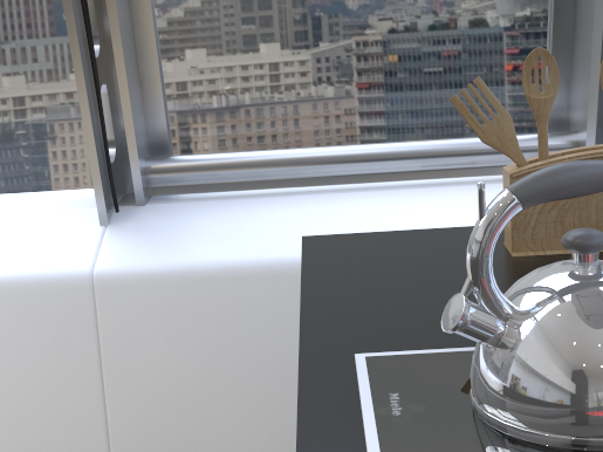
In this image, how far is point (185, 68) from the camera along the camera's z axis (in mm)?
2807

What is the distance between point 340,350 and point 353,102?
1.75 meters

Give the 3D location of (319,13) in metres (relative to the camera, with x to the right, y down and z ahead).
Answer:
(0.05, -0.56, 2.73)

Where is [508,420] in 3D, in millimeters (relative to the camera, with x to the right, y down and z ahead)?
(185, 174, 937)

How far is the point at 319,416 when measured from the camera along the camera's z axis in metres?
1.00

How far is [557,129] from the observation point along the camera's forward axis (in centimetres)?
288

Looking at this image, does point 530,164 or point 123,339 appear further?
point 123,339

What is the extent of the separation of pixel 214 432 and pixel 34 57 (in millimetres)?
1108

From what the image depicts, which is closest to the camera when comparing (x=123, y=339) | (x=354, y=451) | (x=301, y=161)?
(x=354, y=451)

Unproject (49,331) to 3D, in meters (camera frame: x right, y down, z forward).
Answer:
(-0.61, 0.26, 2.53)

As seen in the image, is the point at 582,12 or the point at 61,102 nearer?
the point at 582,12

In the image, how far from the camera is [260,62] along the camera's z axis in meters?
2.80

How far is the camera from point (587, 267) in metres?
0.96

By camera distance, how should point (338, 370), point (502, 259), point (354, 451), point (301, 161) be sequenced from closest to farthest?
point (354, 451) → point (338, 370) → point (502, 259) → point (301, 161)

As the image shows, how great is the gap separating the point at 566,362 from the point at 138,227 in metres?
1.88

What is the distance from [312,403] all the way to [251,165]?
1793 millimetres

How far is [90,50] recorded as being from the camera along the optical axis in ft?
8.23

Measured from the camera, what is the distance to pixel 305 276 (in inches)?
58.7

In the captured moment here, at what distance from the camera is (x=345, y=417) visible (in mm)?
993

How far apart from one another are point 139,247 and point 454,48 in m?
0.99

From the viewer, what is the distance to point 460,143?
9.13ft

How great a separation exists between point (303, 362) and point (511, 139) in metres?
0.57
